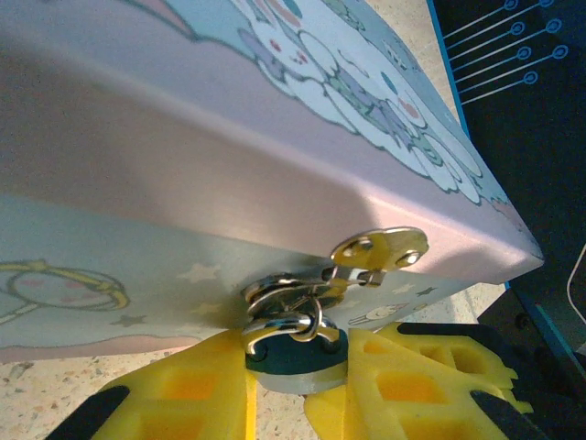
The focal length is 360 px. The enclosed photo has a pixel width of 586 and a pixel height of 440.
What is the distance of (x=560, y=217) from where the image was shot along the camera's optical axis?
0.522 metres

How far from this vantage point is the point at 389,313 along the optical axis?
0.117m

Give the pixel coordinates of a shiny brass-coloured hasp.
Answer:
(380, 250)

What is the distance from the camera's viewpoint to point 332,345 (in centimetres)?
8.1

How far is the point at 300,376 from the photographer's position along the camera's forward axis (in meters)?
0.077

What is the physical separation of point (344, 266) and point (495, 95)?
1.971 ft

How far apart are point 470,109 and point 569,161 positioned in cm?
15.9

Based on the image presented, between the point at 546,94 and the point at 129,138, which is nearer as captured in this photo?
the point at 129,138

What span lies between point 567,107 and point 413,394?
589 millimetres

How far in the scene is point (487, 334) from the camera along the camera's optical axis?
5.26 inches

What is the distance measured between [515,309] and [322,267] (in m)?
0.121

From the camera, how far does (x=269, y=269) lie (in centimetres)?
6.5

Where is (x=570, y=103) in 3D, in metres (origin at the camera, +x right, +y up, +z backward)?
(0.387, 0.162, -0.491)

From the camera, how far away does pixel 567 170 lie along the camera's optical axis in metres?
0.507

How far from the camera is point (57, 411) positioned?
0.111 m

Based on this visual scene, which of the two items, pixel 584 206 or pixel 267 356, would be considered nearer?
pixel 267 356

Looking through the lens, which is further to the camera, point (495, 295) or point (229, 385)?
point (495, 295)

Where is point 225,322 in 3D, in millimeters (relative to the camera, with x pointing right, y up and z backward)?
(-17, -25, -88)
